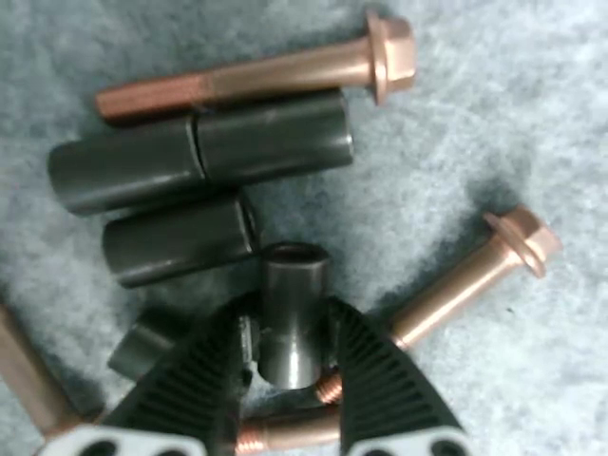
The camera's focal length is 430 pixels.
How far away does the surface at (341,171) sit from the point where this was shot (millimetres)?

108

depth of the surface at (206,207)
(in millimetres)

98

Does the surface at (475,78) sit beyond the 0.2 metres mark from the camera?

No.

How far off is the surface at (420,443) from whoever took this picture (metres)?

0.073

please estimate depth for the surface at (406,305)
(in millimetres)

112

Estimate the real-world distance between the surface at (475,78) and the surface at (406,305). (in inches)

2.3

